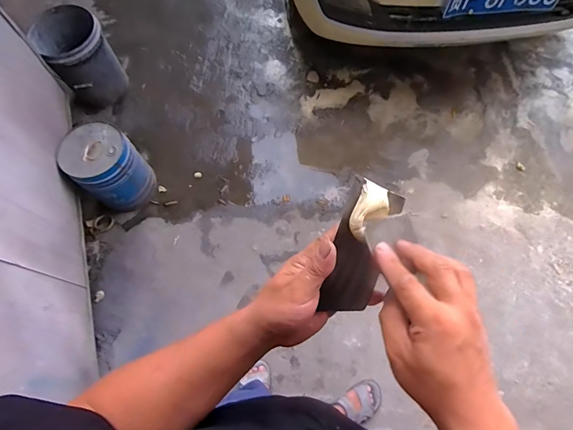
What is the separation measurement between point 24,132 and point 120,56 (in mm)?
1045

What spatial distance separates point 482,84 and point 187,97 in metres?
1.658

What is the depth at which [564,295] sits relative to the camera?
1.545 metres

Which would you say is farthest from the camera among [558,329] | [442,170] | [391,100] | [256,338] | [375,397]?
[391,100]

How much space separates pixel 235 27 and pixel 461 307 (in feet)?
7.796

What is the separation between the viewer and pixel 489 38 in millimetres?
1682

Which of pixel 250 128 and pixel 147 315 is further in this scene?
pixel 250 128

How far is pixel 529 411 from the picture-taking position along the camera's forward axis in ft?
4.202

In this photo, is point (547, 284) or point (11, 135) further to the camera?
point (547, 284)

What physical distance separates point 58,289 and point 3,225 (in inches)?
11.08

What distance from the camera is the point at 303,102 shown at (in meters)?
2.006

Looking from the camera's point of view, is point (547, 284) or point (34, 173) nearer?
point (34, 173)

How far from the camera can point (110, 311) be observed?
62.14 inches

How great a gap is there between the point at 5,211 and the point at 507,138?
2.204 meters

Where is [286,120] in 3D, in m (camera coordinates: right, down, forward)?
(0.003, -0.510, 1.943)

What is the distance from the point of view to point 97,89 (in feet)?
6.256

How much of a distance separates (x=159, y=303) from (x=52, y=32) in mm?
1444

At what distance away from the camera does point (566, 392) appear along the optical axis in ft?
4.481

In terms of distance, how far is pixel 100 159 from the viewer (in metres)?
1.511

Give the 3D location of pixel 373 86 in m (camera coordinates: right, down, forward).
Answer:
(0.498, -0.729, 2.026)

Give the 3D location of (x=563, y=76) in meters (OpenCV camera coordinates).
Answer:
(1.600, -0.800, 2.029)

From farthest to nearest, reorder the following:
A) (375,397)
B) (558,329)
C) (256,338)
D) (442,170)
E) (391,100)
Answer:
(391,100)
(442,170)
(558,329)
(375,397)
(256,338)

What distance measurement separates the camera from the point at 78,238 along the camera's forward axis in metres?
1.518
